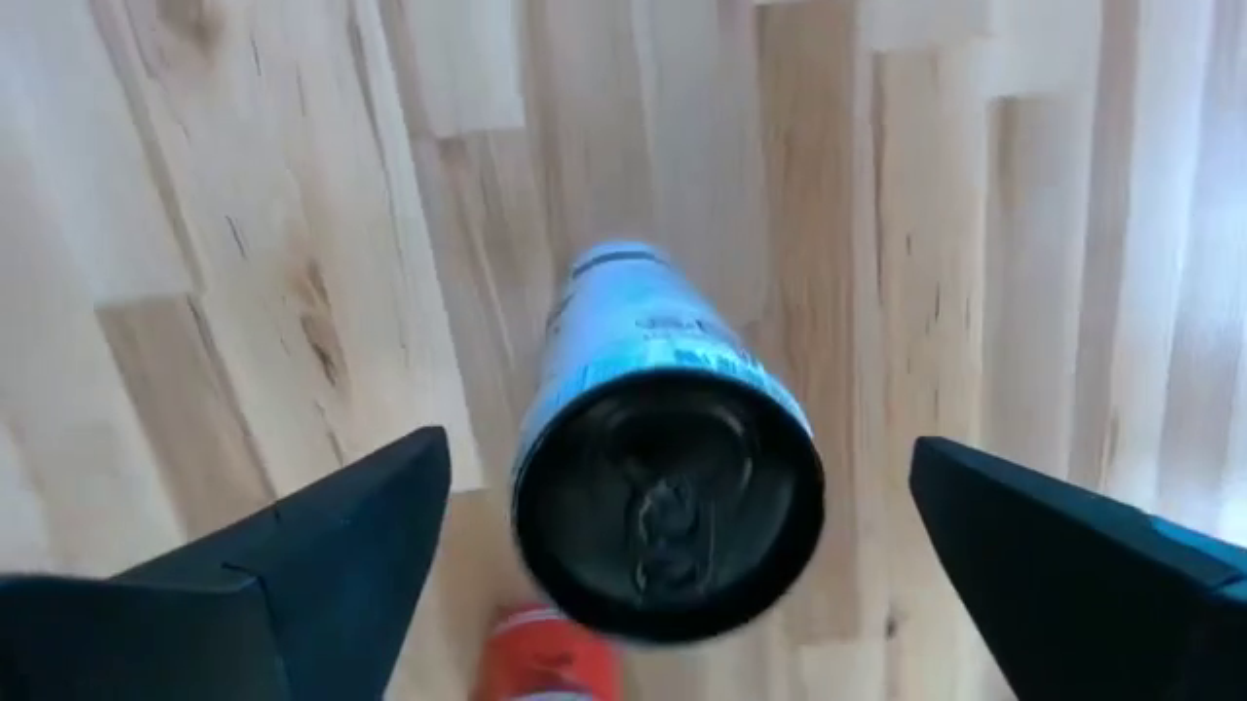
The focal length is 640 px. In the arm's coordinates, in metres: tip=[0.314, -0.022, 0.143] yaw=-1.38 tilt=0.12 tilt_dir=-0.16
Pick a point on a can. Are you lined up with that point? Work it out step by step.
Can: pixel (669, 470)
Going straight down, the gripper lands at: (693, 455)
Gap right in the image ~ -0.004 m
Gap up in the image ~ -0.003 m
Image right, in the arm's axes = (cos(yaw), sin(yaw)) = (cos(-1.38), sin(-1.38)) = (0.190, -0.982)
Image up, in the arm's axes = (-sin(yaw), cos(yaw)) = (0.982, 0.190)
Move = gap right * image right + gap up * image up = -0.004 * (0.190, -0.982) + (-0.003) * (0.982, 0.190) = (-0.004, 0.003) m
Target = tip + move = (0.314, -0.022) + (-0.004, 0.003) = (0.310, -0.019) m
Distance to move = sqrt((-0.004)**2 + 0.003**2) = 0.005 m
Lined up (within 0.02 m)? 0.005 < 0.02, so yes
